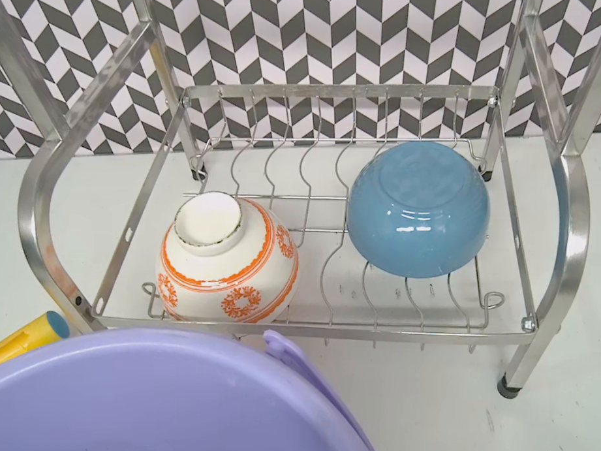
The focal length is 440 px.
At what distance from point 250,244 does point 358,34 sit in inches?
10.47

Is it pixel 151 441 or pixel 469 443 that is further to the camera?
pixel 469 443

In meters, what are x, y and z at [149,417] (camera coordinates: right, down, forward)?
(-0.068, 0.082, 0.188)

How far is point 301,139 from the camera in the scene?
0.536 meters

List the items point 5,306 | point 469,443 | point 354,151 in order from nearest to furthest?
point 469,443 < point 5,306 < point 354,151

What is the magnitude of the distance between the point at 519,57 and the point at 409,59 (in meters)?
0.121

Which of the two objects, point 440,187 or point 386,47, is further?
point 386,47

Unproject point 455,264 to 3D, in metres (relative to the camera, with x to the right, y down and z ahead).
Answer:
(0.116, 0.029, 0.322)

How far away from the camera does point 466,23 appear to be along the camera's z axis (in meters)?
0.460

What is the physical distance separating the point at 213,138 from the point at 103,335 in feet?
1.278

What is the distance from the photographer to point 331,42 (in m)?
0.477

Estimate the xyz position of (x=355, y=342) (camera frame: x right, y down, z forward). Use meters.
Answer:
(0.048, 0.094, 0.356)

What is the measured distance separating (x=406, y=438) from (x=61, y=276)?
0.257m

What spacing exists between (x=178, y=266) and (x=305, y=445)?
171 mm

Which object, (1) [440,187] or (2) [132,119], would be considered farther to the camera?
(2) [132,119]

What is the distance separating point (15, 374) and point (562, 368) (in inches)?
14.19

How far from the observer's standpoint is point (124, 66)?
362 mm

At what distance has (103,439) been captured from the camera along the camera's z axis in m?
0.189

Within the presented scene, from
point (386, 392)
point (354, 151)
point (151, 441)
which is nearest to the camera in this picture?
point (151, 441)

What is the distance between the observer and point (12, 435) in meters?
0.168

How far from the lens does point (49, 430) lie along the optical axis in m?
0.175

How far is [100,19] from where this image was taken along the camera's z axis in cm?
47.1

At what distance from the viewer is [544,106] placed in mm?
289
